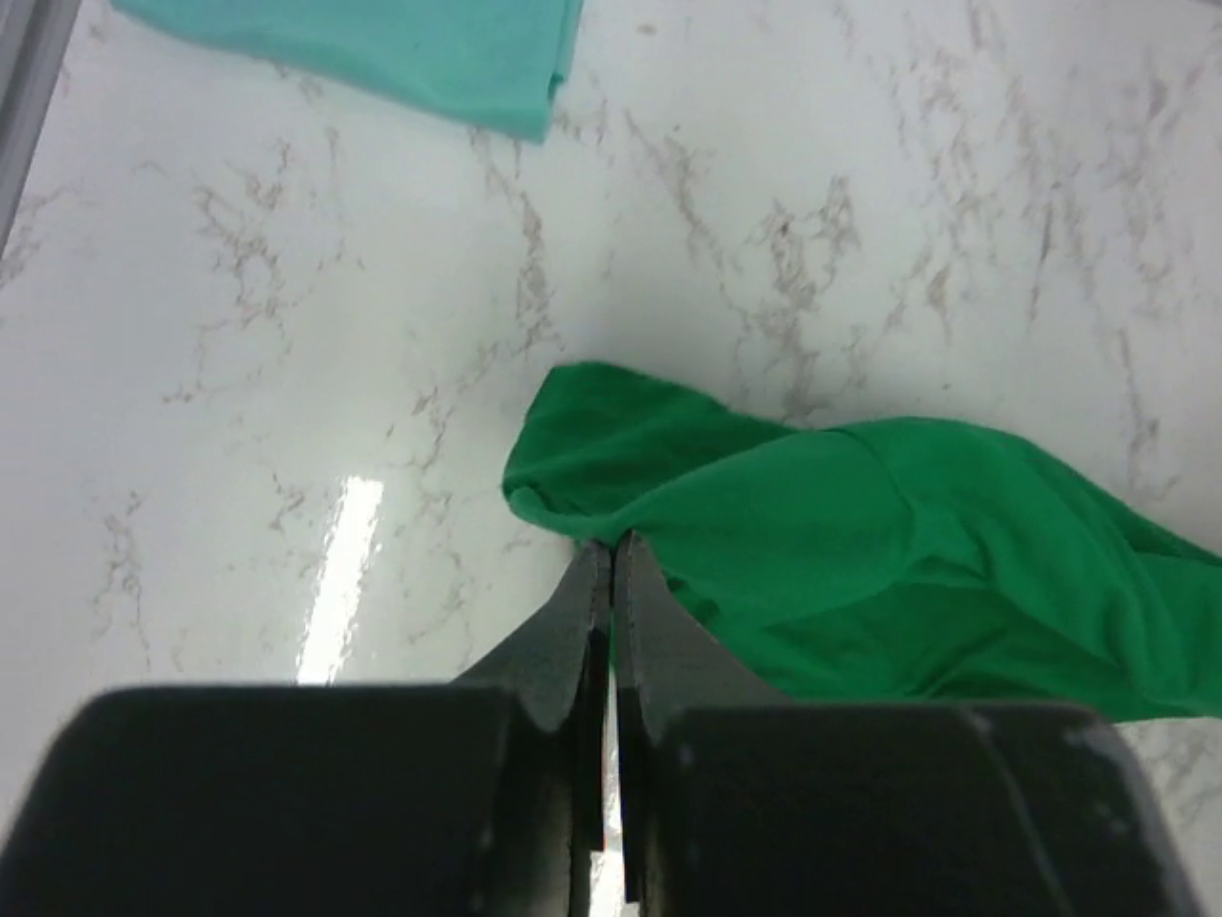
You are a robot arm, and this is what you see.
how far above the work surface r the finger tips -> 27.8 cm
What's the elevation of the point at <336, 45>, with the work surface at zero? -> 2.1 cm
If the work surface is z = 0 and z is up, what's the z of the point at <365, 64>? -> 1.9 cm
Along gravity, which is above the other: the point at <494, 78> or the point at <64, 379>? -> The point at <494, 78>
